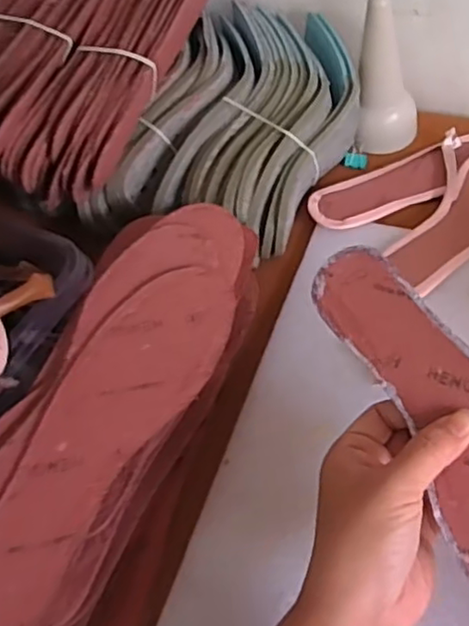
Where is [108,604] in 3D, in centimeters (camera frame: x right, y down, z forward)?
(-6.5, 15.9, 38.3)

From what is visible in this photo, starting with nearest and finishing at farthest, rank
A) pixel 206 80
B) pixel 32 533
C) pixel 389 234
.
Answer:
1. pixel 32 533
2. pixel 389 234
3. pixel 206 80

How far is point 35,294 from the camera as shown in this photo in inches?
14.95

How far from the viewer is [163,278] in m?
0.41

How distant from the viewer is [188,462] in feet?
1.40

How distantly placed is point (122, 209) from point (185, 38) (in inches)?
6.55

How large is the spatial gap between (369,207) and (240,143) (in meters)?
0.12

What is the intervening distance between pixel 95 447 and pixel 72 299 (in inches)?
3.82

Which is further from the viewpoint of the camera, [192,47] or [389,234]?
[192,47]

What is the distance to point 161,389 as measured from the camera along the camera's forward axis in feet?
1.21

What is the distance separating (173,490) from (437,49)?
0.43 m

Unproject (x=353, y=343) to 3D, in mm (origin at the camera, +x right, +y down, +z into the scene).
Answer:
(66, 16, 347)

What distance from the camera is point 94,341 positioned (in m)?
0.39

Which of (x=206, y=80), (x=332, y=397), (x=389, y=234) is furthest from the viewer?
(x=206, y=80)

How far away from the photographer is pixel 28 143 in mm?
484

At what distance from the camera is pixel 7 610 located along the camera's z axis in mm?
327

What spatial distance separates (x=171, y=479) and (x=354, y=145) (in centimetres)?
32.5

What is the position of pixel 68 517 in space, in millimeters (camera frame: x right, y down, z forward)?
(-77, 99, 342)

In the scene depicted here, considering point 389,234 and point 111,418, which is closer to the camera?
point 111,418

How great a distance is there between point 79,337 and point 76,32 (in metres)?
0.24

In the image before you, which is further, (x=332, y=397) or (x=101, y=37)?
(x=101, y=37)

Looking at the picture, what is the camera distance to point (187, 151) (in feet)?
1.75

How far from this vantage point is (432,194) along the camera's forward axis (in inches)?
20.47
